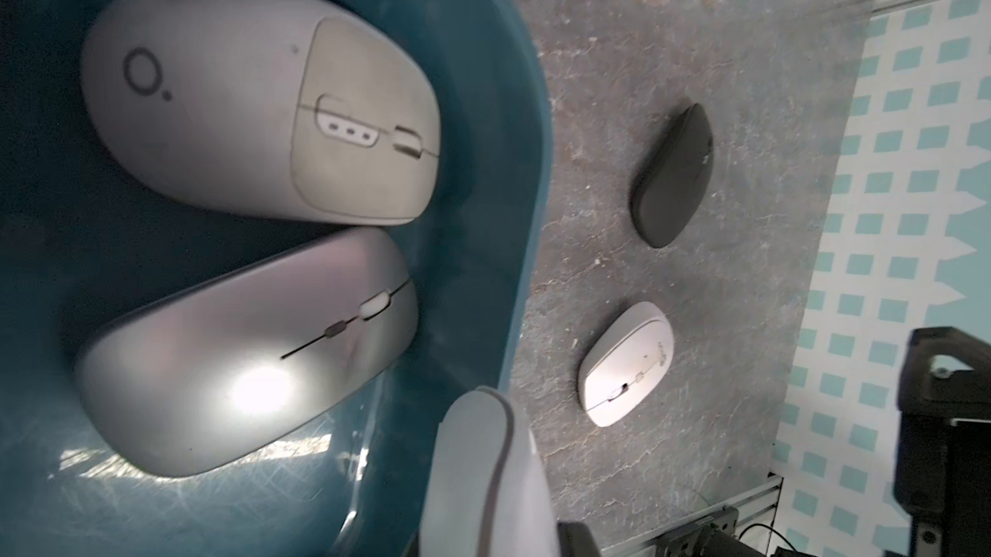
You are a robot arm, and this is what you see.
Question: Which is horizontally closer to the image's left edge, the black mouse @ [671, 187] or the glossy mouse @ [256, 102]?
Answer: the glossy mouse

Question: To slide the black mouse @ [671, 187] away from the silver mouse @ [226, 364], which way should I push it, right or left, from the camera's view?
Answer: right

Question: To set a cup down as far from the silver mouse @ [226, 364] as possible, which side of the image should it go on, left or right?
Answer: right

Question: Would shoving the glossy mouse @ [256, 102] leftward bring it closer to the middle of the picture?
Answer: no

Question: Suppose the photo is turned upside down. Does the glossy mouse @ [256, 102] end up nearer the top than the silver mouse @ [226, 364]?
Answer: no

